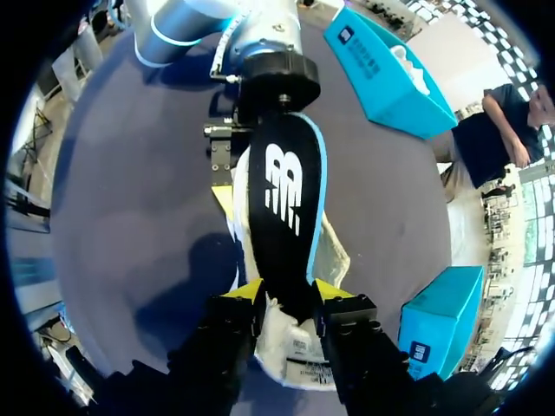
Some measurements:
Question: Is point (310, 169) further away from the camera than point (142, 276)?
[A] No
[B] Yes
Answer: [A] No

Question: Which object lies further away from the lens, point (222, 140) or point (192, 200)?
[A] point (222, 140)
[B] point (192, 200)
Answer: [B] point (192, 200)

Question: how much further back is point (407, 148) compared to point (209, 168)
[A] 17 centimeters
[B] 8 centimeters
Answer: [A] 17 centimeters

